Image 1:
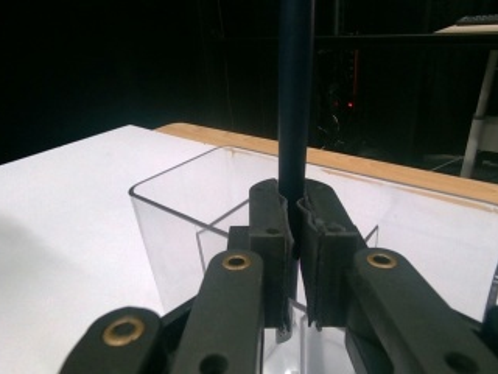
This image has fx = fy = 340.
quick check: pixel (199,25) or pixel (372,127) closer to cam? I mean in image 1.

Pixel (199,25)

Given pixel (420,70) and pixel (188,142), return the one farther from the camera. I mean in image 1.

Pixel (420,70)

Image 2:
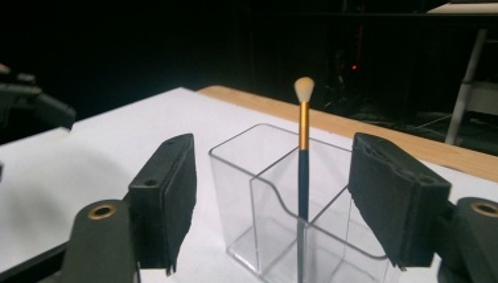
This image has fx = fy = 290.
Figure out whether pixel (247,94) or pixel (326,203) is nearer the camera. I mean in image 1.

Pixel (326,203)

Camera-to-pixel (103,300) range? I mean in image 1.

23 centimeters

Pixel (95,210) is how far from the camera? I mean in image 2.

6 centimeters

